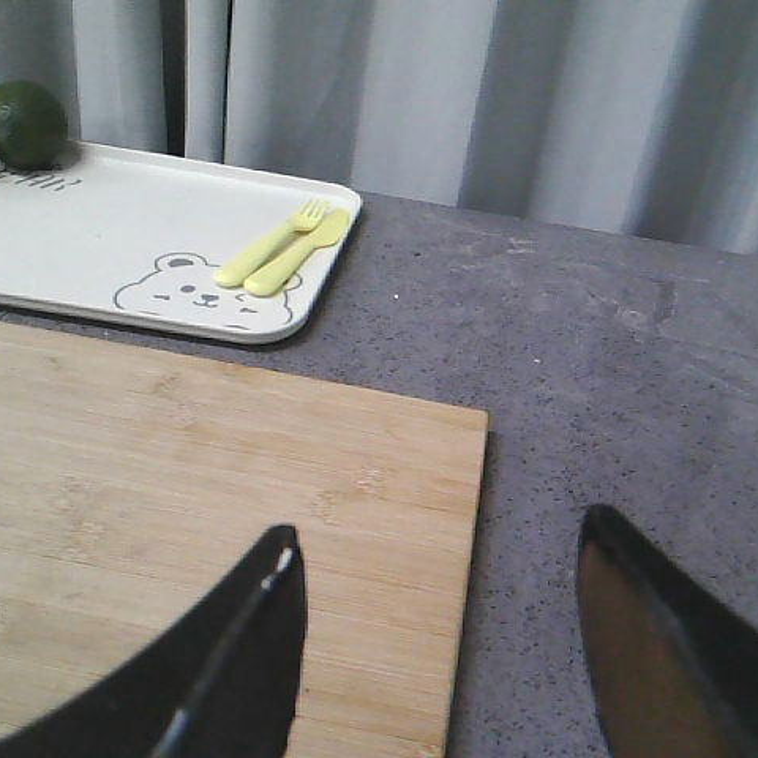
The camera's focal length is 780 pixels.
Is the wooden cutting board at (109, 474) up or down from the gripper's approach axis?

down

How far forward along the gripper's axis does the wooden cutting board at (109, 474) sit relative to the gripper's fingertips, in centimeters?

21.7 cm

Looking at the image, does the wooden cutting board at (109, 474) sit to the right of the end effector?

no

